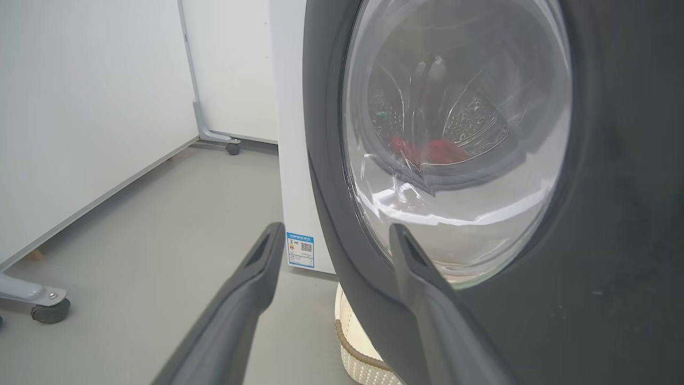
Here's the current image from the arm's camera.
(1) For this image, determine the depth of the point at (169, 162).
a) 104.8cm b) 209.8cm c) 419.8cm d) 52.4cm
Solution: a)
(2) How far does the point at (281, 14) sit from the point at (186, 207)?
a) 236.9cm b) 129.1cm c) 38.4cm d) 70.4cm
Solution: d)
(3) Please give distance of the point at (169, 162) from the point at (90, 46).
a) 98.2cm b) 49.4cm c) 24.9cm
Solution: b)
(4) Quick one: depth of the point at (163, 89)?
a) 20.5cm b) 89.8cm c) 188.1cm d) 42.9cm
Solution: b)
